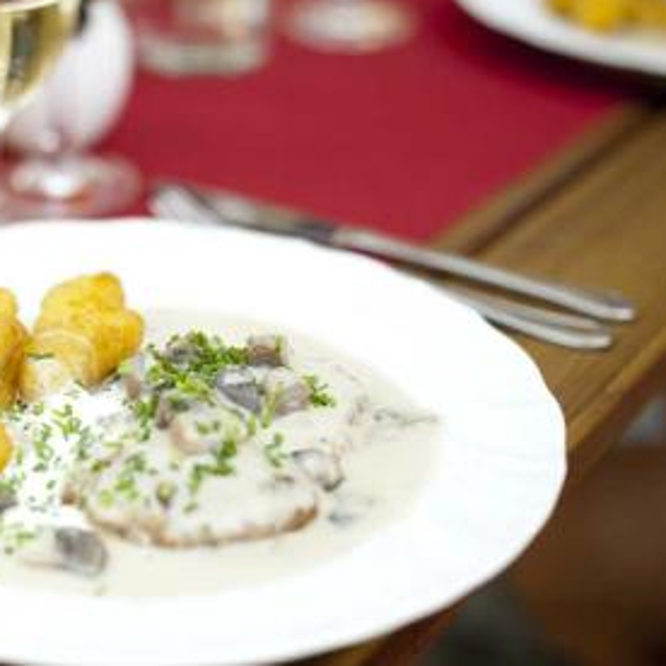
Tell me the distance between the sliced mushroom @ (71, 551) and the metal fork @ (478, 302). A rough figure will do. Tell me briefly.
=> It's about 241 mm.
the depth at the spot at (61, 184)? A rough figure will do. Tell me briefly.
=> Approximately 941 mm.
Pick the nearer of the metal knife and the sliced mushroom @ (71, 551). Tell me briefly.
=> the sliced mushroom
